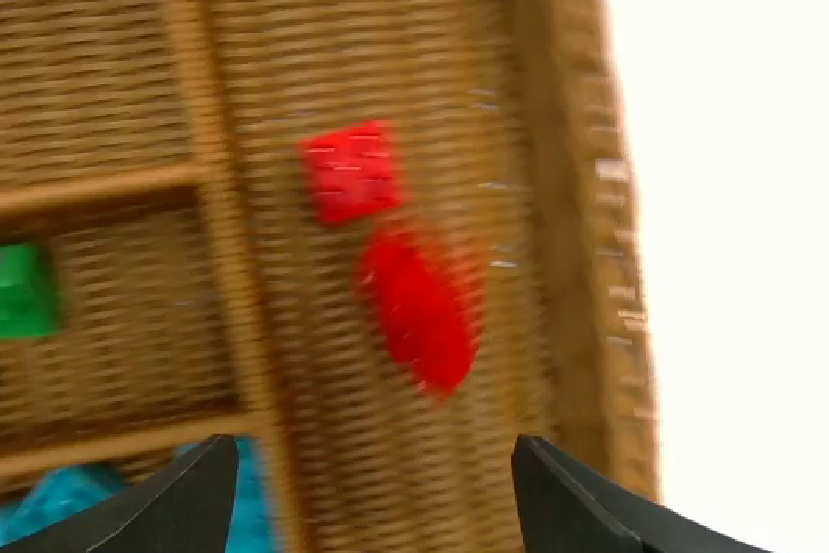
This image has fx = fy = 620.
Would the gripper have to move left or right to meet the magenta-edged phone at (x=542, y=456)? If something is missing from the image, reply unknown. unknown
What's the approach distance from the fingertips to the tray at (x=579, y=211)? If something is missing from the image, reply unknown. 88 mm.
